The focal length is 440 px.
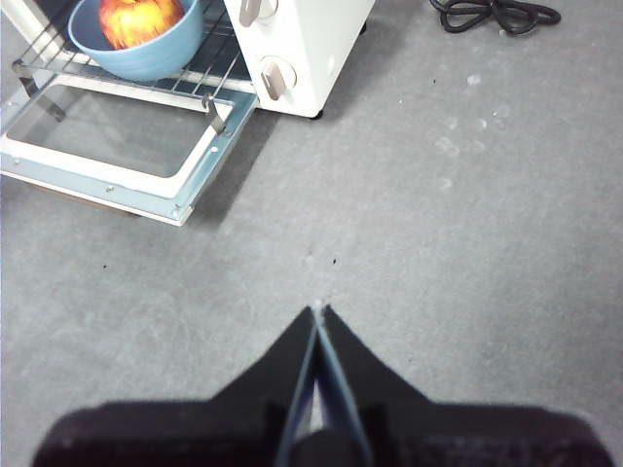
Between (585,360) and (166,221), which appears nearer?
(585,360)

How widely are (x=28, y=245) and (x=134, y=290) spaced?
138 millimetres

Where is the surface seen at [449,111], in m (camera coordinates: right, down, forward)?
(0.134, -0.124, 0.453)

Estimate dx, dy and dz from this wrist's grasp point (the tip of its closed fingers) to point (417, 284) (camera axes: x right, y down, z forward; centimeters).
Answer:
(8.1, 1.8, 23.0)

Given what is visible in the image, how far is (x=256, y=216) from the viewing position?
42.3 cm

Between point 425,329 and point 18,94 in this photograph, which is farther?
point 18,94

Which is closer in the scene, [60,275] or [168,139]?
[60,275]

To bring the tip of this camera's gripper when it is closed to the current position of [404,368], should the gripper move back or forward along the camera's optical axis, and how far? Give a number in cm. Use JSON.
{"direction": "forward", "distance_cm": 19.8}

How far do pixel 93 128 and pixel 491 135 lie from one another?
1.450 ft

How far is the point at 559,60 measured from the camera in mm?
465

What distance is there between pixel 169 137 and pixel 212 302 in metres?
0.214

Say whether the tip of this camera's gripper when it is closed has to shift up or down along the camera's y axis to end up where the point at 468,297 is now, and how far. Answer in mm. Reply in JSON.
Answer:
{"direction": "down", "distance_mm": 26}

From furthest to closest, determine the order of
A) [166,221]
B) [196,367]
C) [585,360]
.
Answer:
[166,221] → [196,367] → [585,360]

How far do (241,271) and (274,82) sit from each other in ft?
0.576

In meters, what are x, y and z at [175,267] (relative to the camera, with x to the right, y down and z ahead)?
(-0.133, 0.032, 0.407)

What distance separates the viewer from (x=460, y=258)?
369 millimetres

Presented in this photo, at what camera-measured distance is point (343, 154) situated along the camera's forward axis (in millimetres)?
445

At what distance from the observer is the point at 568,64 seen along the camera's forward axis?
46.1 cm

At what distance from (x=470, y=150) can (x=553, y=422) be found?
0.399 m

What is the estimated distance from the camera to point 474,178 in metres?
0.407

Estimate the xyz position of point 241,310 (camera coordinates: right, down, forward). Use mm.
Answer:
(-66, 68, 375)

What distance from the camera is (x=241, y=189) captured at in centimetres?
44.2

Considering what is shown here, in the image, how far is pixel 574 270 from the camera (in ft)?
1.147

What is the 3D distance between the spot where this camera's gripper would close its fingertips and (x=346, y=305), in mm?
234

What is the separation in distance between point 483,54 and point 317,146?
0.214 m

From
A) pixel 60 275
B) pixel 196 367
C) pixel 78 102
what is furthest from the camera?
pixel 78 102

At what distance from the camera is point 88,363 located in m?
0.371
